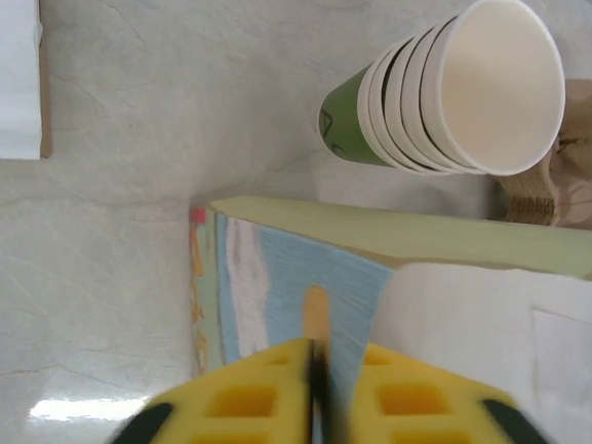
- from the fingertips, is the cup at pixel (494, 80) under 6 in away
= no
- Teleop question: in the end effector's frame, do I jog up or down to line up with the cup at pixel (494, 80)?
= up
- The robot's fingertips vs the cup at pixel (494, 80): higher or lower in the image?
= lower
